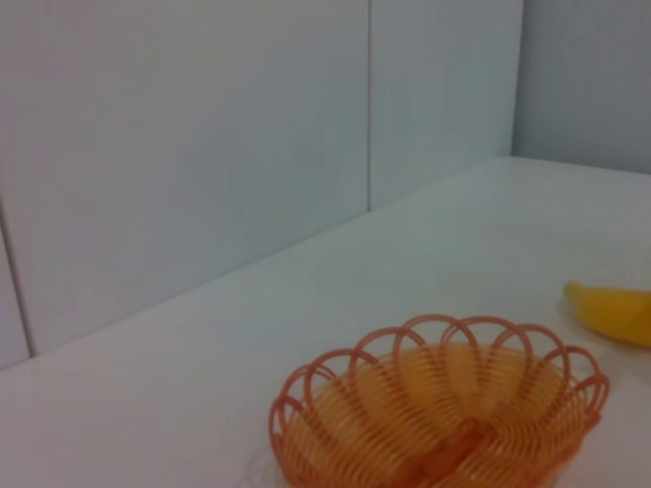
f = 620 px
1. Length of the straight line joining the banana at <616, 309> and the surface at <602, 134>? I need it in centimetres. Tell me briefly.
The estimated distance from the surface at <602, 134> to the banana at <616, 309> is 51.5 centimeters.
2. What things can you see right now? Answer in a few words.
A woven basket and a banana.
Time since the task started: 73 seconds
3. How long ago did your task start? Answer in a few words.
73 seconds ago
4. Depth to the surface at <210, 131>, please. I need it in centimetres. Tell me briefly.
The estimated depth of the surface at <210, 131> from the camera is 48.7 centimeters.
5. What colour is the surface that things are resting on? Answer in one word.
White
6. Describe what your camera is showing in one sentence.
An empty woven basket with a looped rim sits on a pale surface beside a panelled wall, with part of a banana at the right edge.
